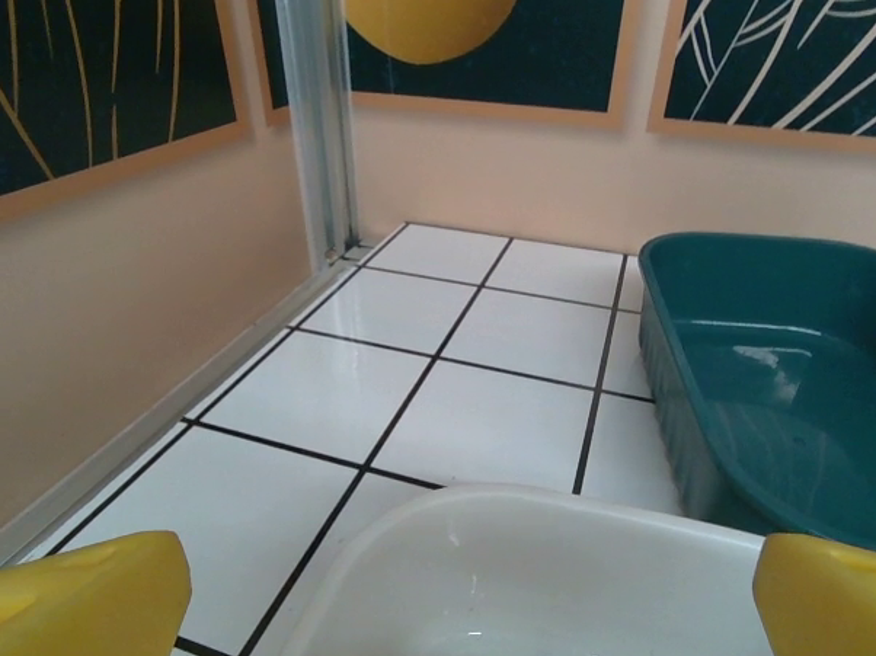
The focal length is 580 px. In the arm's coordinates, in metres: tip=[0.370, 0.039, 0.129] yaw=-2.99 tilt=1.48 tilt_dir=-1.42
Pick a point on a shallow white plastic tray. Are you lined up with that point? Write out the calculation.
Shallow white plastic tray: at (480, 589)
Going straight down, the gripper lands: below the image
Offset right in the image ≈ 0.008 m
Offset up in the image ≈ 0.070 m
Image right, in the arm's axes = (cos(yaw), sin(yaw)) = (cos(-2.99), sin(-2.99)) = (-0.989, -0.151)
Image up, in the arm's axes = (-sin(yaw), cos(yaw)) = (0.151, -0.989)
Move = offset right × image right + offset up × image up = 0.008 × (-0.989, -0.151) + 0.070 × (0.151, -0.989) = (0.003, -0.070) m
Goal = tip + move = (0.370, 0.039) + (0.003, -0.070) = (0.373, -0.031) m
Length of the move = √(0.003² + (-0.070)²) = 0.070 m
Lined up (within 0.02 m)? 0.070 ≥ 0.02, so no
